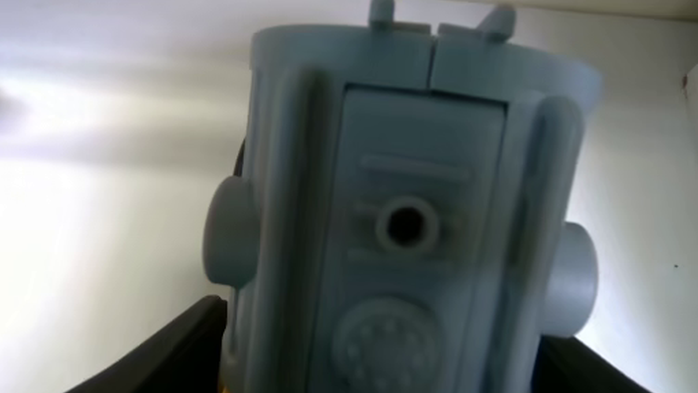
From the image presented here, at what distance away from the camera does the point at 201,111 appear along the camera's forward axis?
0.500ft

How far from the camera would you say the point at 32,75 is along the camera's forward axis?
0.527ft

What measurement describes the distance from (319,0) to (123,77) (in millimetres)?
79

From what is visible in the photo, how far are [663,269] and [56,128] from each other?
0.198 meters

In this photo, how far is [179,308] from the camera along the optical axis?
0.125 metres

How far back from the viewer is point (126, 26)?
170mm

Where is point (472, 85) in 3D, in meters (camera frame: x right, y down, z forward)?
(0.016, -0.014, 0.057)

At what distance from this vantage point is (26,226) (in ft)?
0.445

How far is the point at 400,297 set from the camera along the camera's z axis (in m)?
0.061

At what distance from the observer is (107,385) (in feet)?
0.201

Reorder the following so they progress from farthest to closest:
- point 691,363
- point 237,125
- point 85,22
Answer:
point 85,22 > point 237,125 > point 691,363

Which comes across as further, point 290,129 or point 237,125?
point 237,125

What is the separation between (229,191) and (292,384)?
0.101ft

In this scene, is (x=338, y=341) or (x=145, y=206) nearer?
(x=338, y=341)

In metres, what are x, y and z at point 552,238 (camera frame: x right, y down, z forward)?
(0.028, 0.006, 0.061)

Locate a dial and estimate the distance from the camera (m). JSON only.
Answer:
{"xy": [404, 232], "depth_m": 0.061}

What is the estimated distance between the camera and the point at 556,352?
70 millimetres

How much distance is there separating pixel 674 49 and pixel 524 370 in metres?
0.155
